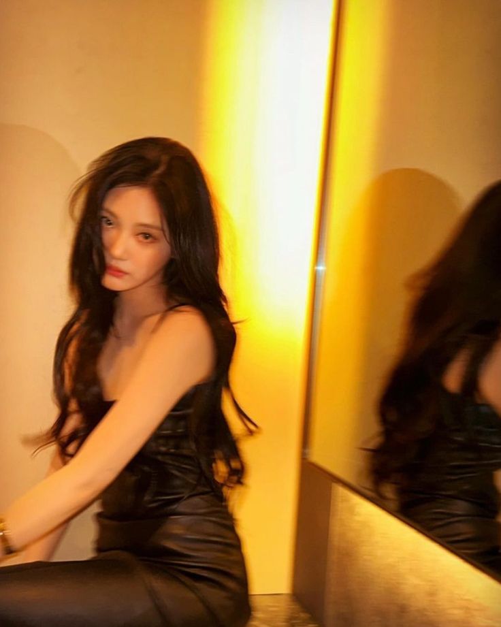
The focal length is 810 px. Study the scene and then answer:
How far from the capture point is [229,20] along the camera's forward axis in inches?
88.3

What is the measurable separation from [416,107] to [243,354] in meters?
0.84

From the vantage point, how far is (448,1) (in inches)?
75.6

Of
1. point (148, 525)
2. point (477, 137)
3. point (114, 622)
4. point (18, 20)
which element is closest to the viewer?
point (114, 622)

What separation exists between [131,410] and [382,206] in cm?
110

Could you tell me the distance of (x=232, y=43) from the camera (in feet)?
7.38

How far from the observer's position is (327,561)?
219 centimetres

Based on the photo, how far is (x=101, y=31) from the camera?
2.13 meters

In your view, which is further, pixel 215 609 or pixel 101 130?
pixel 101 130

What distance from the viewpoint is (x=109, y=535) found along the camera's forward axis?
1470 millimetres

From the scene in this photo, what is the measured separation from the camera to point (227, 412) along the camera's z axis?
7.66ft

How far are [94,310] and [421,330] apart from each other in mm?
695

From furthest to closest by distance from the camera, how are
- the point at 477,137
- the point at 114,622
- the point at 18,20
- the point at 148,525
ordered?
the point at 18,20
the point at 477,137
the point at 148,525
the point at 114,622

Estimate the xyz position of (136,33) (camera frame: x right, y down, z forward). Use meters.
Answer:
(-0.30, -0.75, 2.16)

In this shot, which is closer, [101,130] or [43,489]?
[43,489]

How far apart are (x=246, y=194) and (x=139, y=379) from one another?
3.51ft

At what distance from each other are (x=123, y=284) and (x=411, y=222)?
2.61 ft

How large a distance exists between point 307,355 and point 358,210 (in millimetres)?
448

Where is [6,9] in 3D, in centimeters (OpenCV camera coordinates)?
(-62, -77, 206)

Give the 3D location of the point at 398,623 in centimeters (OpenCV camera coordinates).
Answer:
(33, 69, 180)

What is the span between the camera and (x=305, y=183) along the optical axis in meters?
2.36

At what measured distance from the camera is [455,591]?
1569mm

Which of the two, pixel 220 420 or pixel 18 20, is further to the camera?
pixel 18 20
